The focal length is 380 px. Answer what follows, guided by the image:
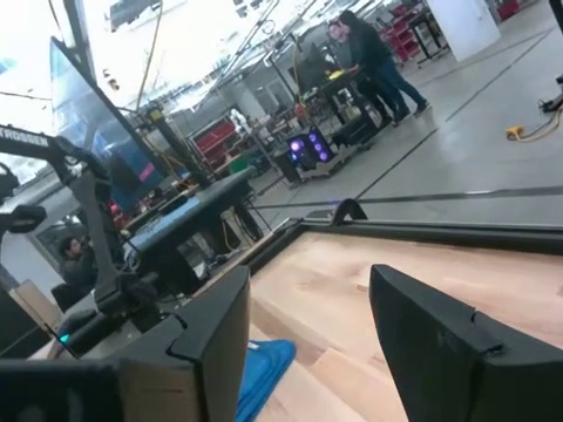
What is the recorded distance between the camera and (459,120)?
3.79 meters

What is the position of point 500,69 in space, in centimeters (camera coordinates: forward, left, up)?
(434.8, -248.7, 160.8)

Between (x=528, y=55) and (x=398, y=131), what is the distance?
5.106 feet

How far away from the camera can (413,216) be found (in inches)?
102.85

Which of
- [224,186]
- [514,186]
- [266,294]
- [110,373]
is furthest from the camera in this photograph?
[514,186]

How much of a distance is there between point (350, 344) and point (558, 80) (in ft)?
11.17

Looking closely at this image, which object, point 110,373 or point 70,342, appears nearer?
point 110,373

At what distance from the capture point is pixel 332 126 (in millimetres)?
5037

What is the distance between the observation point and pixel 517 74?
3891 mm

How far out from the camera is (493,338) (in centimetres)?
6.3

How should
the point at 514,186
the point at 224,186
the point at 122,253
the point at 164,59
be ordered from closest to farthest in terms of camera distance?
the point at 122,253
the point at 224,186
the point at 514,186
the point at 164,59

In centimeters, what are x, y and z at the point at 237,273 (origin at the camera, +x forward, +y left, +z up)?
(9.9, 1.2, -1.6)

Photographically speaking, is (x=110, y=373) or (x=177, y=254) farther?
(x=177, y=254)

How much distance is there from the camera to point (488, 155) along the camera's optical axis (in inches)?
107.95

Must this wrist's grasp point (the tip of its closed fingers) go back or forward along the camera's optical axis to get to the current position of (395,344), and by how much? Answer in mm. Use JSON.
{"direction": "back", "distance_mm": 21}

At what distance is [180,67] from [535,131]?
3.92 meters

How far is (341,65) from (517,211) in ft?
10.62

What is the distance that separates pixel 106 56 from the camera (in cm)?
402.1

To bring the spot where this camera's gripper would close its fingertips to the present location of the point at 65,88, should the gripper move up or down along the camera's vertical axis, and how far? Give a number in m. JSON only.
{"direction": "up", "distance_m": 0.364}

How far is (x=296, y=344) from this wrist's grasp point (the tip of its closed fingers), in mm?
399

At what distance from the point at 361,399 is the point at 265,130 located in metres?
4.99

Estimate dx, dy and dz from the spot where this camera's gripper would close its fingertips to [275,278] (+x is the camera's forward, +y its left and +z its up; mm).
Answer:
(599, 21, -107)

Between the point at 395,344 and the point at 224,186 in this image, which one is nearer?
the point at 395,344

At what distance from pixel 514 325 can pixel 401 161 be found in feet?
11.83

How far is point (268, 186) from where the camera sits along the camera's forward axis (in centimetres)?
567.0

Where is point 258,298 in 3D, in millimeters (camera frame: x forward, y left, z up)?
(672, 41, -155)

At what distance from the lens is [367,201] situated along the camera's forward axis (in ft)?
10.96
